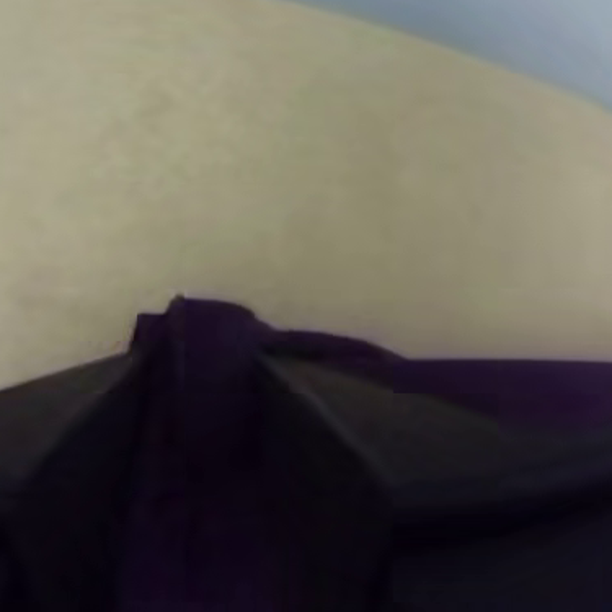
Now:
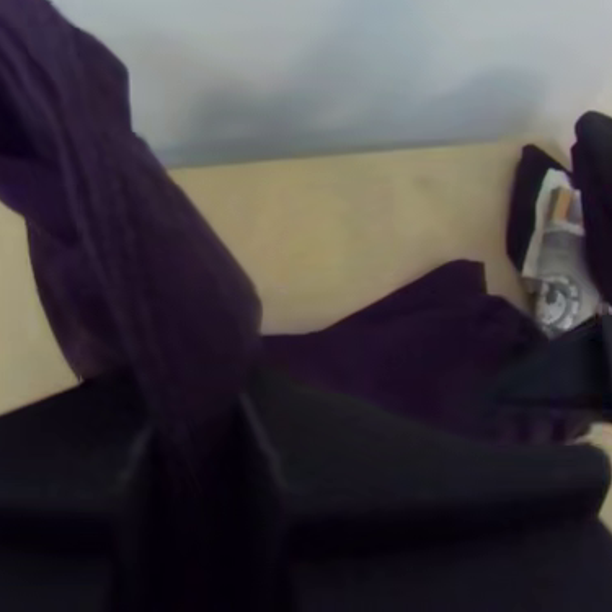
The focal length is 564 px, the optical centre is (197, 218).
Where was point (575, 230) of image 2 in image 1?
out of view
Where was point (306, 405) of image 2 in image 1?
on the gripper
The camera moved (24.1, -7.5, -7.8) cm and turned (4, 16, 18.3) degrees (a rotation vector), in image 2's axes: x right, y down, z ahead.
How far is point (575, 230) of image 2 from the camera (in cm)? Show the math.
Same point in image 1: out of view, so can't triangulate
Estimated depth ≈ 42.0 cm
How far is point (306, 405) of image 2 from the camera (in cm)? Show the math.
Same point in image 1: it moves with the camera, so can't triangulate
Estimated depth ≈ 7.0 cm
